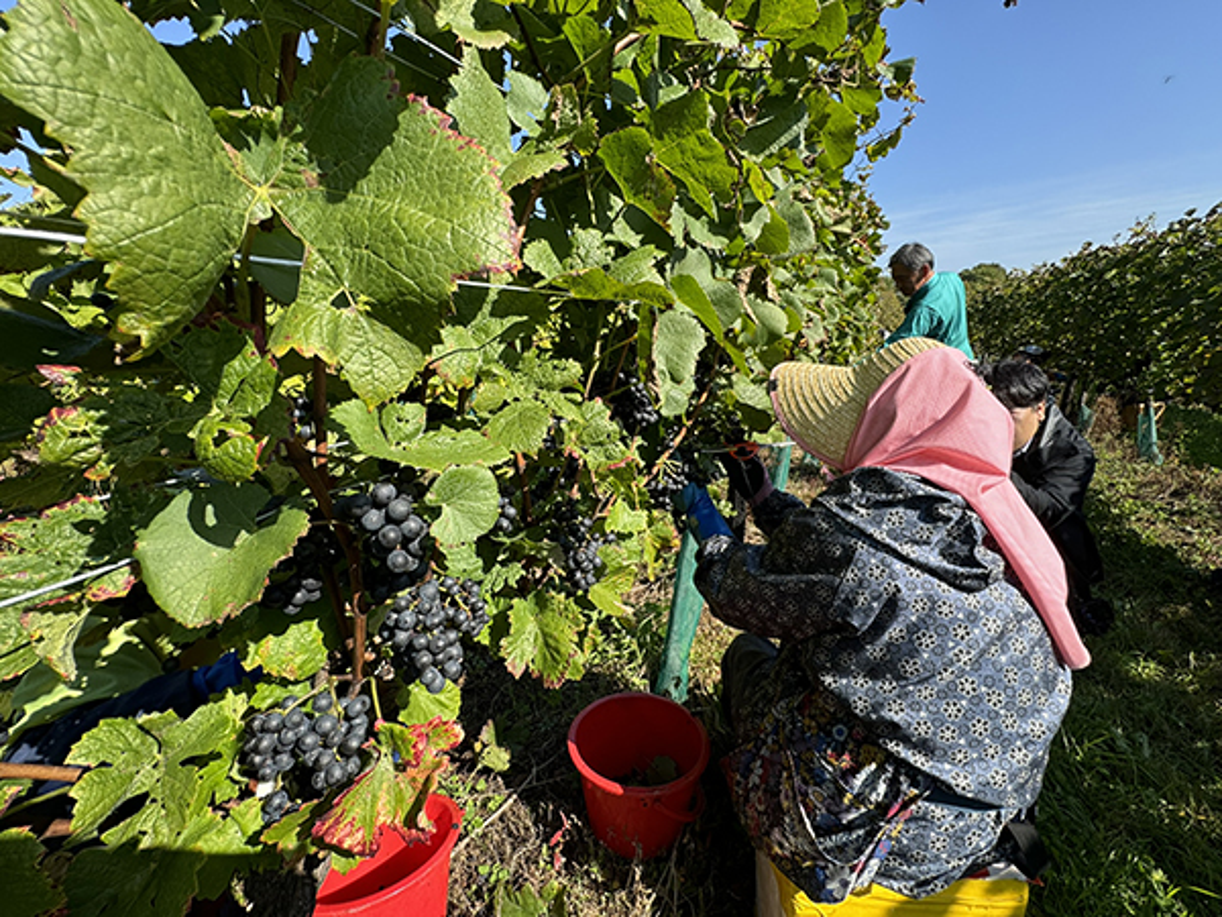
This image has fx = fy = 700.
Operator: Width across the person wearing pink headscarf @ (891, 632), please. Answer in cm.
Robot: 53.0 cm
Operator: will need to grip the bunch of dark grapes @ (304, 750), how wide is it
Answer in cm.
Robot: 9.5 cm
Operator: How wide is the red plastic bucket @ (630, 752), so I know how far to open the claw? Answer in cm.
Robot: 24.8 cm
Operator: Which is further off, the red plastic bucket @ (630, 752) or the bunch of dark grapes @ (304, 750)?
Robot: The red plastic bucket
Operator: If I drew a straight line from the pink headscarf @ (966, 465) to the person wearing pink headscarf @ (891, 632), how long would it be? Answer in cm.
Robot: 26.1 cm
